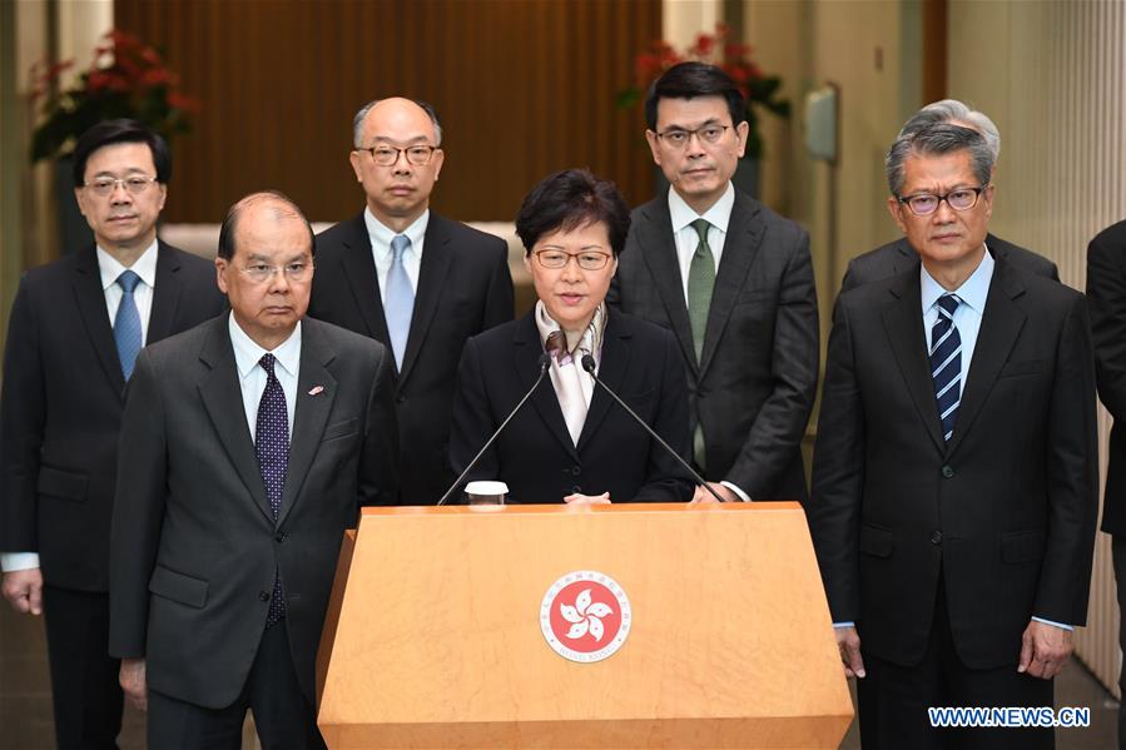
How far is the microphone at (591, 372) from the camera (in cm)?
532.5
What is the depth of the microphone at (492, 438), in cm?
546.8
